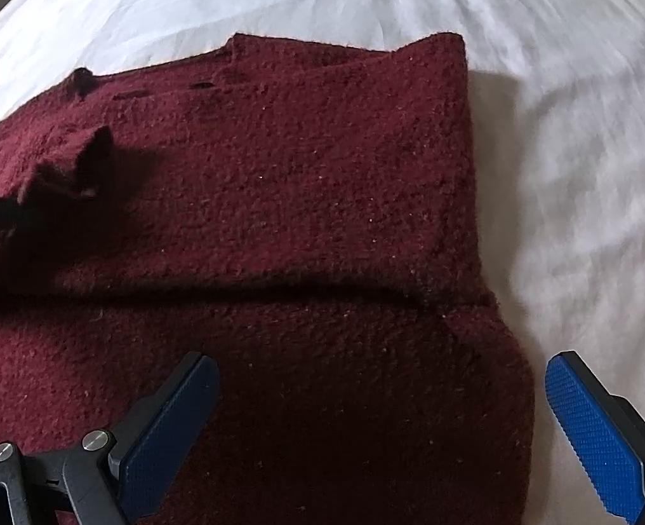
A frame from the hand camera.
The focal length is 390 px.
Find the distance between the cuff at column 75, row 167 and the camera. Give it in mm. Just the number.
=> 204
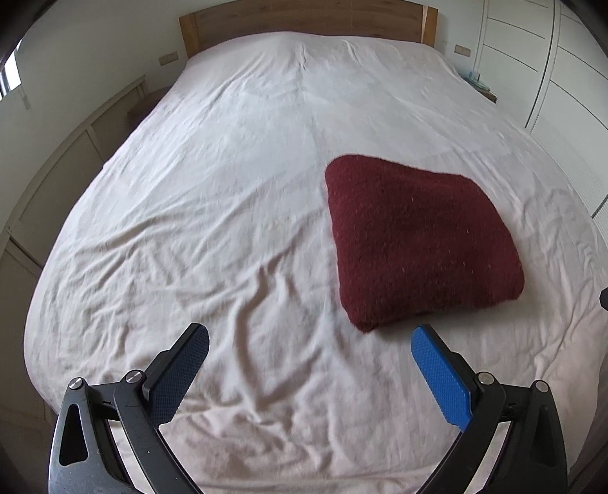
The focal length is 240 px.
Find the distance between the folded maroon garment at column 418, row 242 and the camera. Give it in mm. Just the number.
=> 258
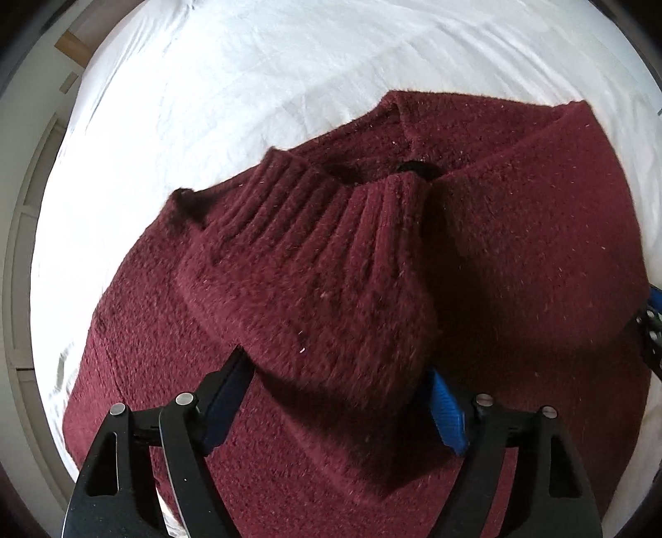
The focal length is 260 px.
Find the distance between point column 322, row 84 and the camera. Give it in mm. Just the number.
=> 247
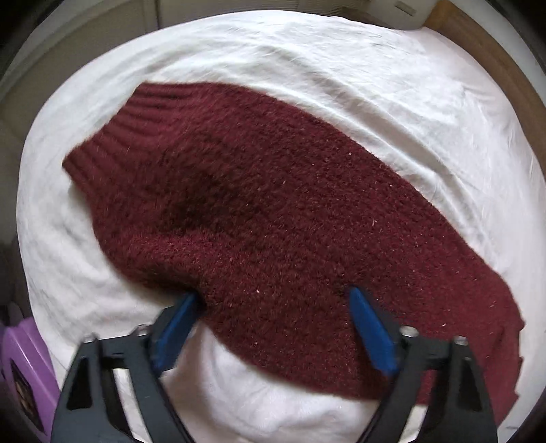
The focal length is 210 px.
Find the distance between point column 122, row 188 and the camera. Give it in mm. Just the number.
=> 119
